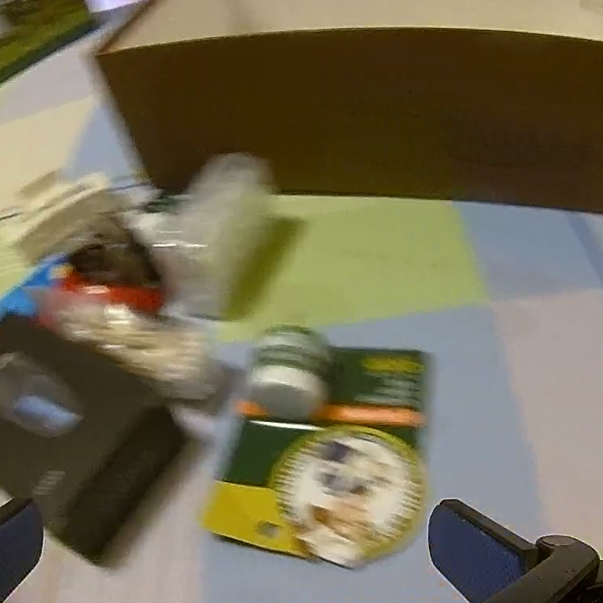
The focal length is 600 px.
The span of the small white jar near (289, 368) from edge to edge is 4 centimetres.
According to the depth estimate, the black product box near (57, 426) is 26 centimetres from the camera.
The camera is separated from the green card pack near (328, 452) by 27 centimetres.
